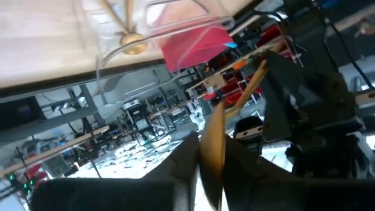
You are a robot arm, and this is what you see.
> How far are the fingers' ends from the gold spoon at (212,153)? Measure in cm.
3.1
